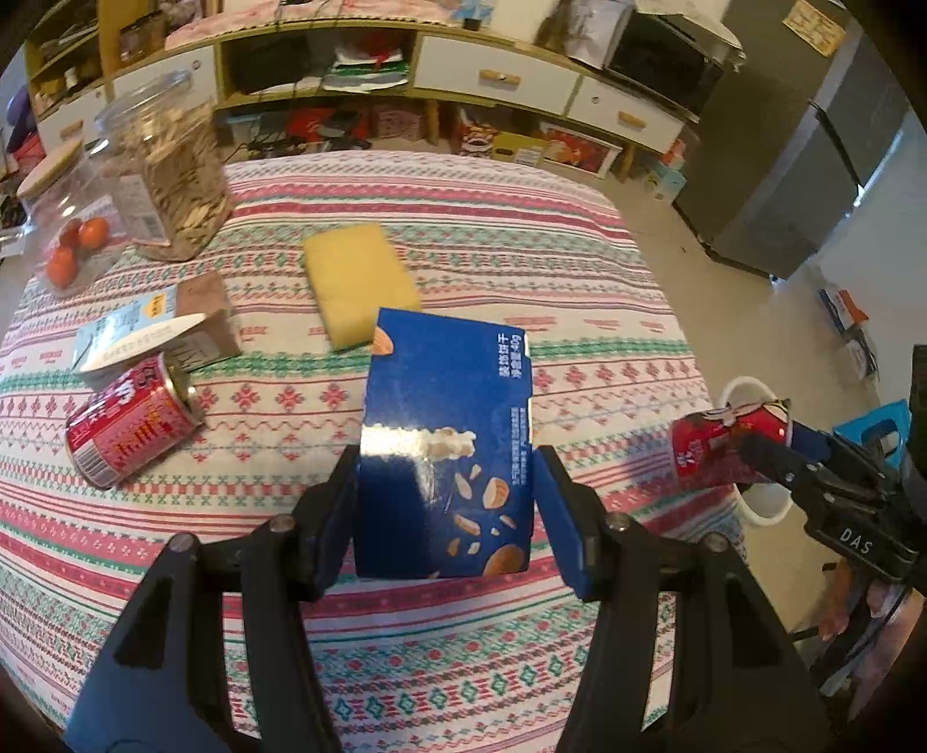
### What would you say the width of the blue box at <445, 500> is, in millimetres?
55 mm

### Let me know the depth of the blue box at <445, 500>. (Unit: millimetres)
104 mm

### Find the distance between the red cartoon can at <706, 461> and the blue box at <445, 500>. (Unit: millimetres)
160 mm

